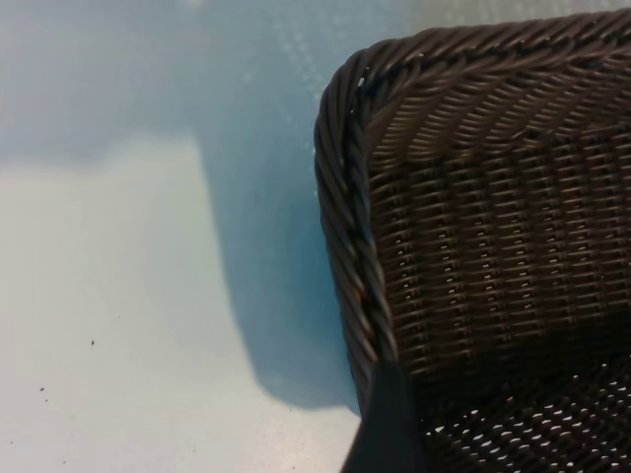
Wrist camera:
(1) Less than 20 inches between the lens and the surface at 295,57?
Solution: yes
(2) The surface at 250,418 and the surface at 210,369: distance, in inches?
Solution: Going straight from the surface at 250,418 to the surface at 210,369 covers 1.3 inches.
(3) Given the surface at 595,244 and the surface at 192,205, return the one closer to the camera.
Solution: Between the surface at 595,244 and the surface at 192,205, the one closer to the camera is the surface at 192,205.
